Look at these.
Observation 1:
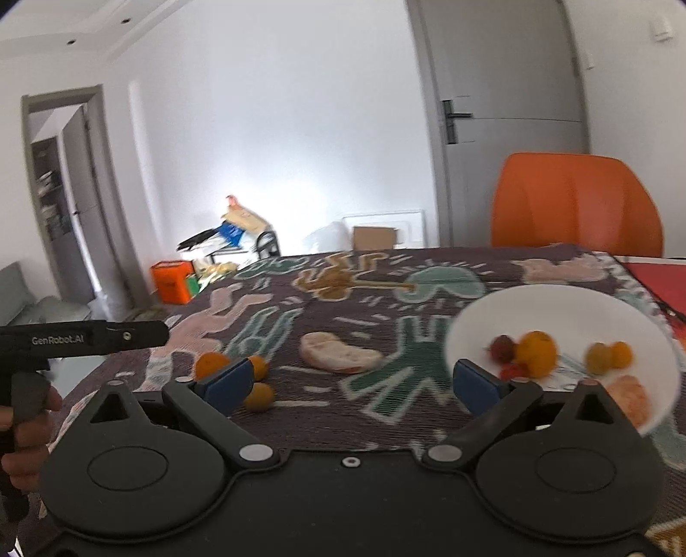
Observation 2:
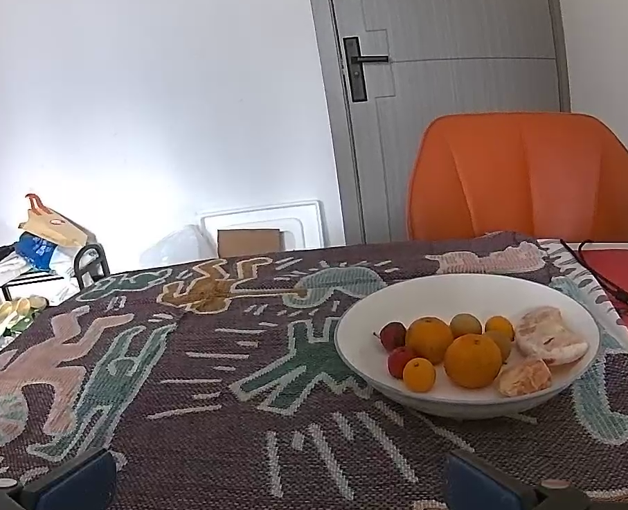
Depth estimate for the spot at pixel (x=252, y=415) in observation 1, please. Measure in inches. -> 9.7 inches
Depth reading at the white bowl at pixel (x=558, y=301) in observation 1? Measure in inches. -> 10.5 inches
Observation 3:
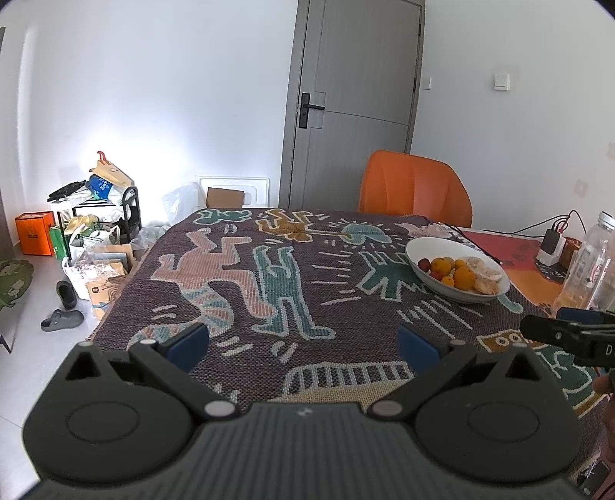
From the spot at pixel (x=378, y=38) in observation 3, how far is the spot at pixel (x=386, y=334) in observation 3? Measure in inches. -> 76.5 inches
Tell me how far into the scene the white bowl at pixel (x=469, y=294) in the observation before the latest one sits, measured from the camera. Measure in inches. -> 18.0 inches
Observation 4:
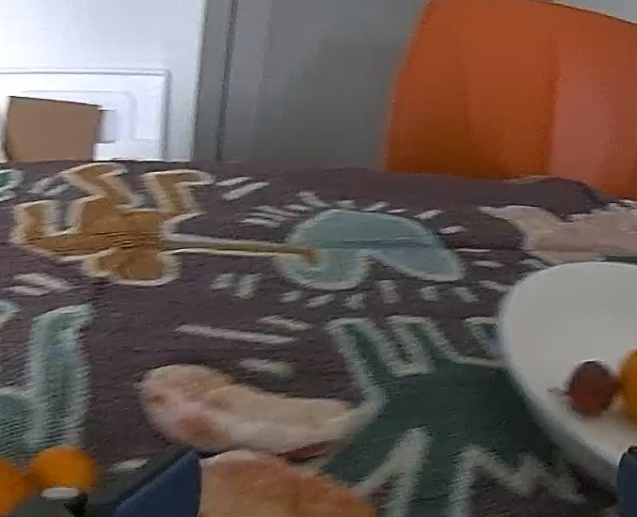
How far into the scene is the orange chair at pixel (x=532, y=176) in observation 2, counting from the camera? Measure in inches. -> 35.4 inches
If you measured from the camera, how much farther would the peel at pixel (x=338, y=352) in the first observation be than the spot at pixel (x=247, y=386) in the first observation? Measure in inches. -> 6.5 inches
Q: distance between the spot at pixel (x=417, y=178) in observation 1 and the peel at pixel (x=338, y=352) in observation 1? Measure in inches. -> 59.4 inches
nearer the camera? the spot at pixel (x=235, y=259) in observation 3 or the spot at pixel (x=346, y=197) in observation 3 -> the spot at pixel (x=235, y=259) in observation 3
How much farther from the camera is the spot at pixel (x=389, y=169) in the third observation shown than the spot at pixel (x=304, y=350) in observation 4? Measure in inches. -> 24.3 inches
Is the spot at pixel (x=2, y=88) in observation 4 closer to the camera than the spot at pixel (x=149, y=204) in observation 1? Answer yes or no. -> yes
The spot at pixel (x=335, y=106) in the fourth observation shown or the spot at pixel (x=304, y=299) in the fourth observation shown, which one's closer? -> the spot at pixel (x=304, y=299) in the fourth observation shown
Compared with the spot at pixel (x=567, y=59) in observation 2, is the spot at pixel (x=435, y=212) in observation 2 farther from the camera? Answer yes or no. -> no
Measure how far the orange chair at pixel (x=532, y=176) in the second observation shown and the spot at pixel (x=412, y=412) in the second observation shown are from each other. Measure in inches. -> 27.7 inches
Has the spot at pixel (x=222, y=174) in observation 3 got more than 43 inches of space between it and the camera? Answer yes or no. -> yes
